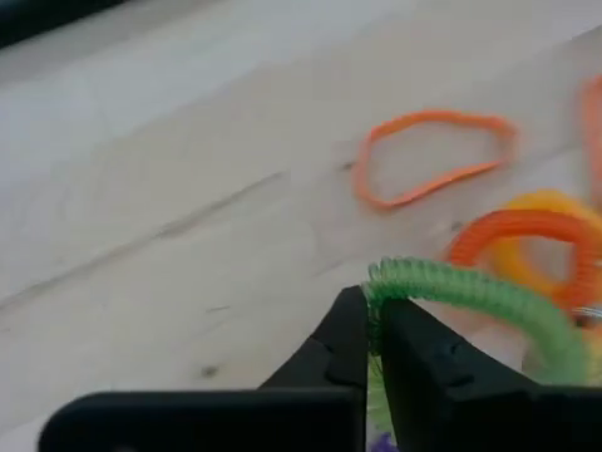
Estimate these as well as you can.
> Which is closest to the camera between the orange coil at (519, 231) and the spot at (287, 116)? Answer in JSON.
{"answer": "orange coil at (519, 231)"}
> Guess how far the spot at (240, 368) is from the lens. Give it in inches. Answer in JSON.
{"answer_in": 6.2}
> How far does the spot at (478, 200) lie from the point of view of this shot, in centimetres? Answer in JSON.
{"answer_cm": 16.7}
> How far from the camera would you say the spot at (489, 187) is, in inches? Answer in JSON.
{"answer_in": 6.6}
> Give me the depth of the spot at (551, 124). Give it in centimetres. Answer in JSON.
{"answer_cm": 17.4}
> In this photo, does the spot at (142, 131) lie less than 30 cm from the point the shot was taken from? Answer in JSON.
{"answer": true}
